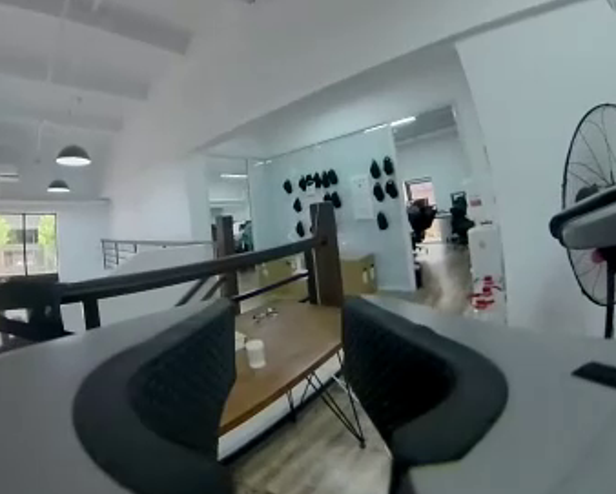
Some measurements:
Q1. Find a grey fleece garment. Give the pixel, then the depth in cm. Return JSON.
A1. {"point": null, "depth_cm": null}

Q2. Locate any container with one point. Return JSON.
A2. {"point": [254, 352]}

